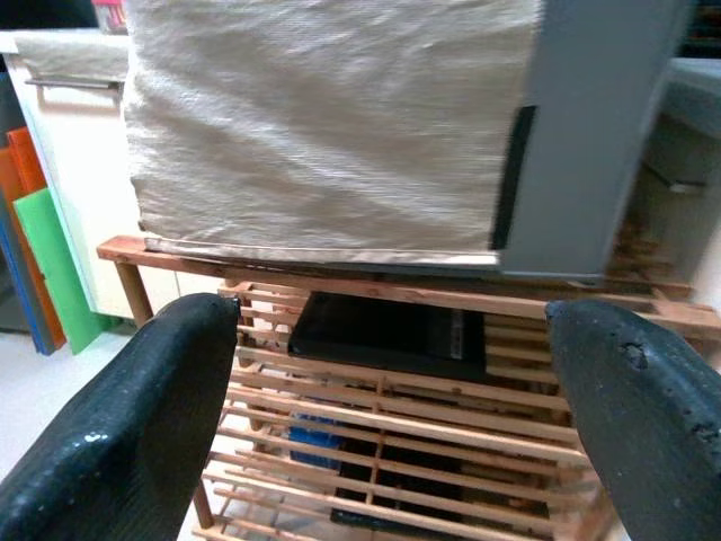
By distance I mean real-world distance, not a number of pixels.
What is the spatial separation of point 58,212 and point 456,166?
111.1 cm

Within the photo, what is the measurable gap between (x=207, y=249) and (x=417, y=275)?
21.0 cm

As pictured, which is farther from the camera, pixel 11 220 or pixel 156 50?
pixel 11 220

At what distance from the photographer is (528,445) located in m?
0.505

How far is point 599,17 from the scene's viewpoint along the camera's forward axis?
30.3 cm

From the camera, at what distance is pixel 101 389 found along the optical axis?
6.3cm

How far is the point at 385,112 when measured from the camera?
352 mm

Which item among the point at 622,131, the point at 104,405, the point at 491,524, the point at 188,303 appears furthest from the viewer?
the point at 491,524

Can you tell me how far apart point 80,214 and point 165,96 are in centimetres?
87.9

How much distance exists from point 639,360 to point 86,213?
1.253 m

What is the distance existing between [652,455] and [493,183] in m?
0.321

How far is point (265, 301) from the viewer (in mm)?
755

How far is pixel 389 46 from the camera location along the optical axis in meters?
0.328

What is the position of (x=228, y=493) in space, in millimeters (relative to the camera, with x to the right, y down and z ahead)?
(-250, 428, 856)

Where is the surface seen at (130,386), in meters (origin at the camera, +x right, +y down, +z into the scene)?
(-0.032, 0.017, 0.063)

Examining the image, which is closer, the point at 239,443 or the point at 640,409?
the point at 640,409

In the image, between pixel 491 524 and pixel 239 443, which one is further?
pixel 239 443

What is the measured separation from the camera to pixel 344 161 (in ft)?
1.247

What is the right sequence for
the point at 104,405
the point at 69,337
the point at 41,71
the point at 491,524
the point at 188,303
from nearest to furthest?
1. the point at 104,405
2. the point at 188,303
3. the point at 491,524
4. the point at 41,71
5. the point at 69,337

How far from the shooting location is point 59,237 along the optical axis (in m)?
1.134

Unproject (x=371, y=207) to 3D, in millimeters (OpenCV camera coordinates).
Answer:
(9, -51, 396)

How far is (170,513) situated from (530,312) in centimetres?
39.2

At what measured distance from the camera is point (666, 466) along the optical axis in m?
0.065
